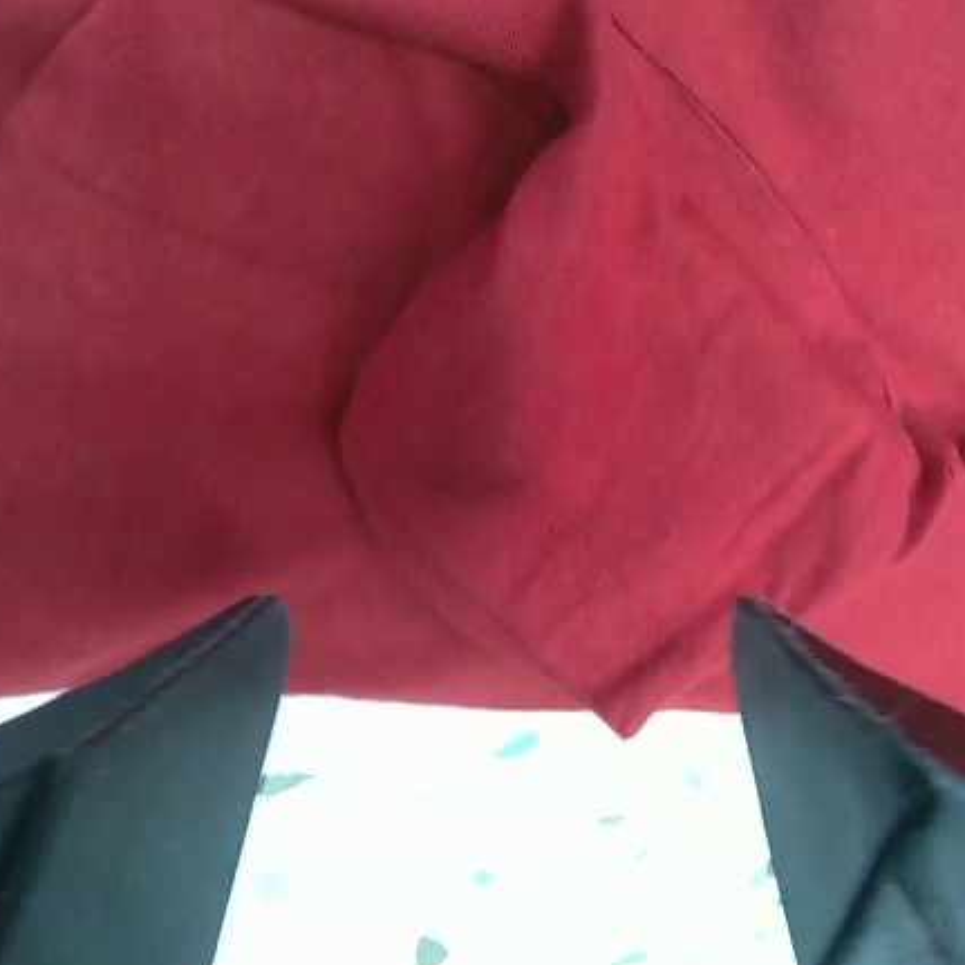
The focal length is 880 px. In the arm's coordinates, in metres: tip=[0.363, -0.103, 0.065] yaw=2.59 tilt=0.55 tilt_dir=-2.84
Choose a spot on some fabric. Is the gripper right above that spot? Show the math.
Fabric: at (498, 294)
Going straight down, the gripper lands at: (449, 525)
Error right in the image ≈ 0.010 m
Error up in the image ≈ 0.046 m
Image right, in the arm's axes = (cos(yaw), sin(yaw)) = (cos(2.59), sin(2.59)) = (-0.852, 0.524)
Image up, in the arm's axes = (-sin(yaw), cos(yaw)) = (-0.524, -0.852)
Move = error right * image right + error up * image up = 0.010 * (-0.852, 0.524) + 0.046 * (-0.524, -0.852) = (-0.033, -0.034) m
Goal = tip + move = (0.363, -0.103) + (-0.033, -0.034) = (0.330, -0.137) m
Distance to move = sqrt((-0.033)^2 + (-0.034)^2) = 0.047 m
Lined up (within 0.02 m)? 0.047 >= 0.02, so no
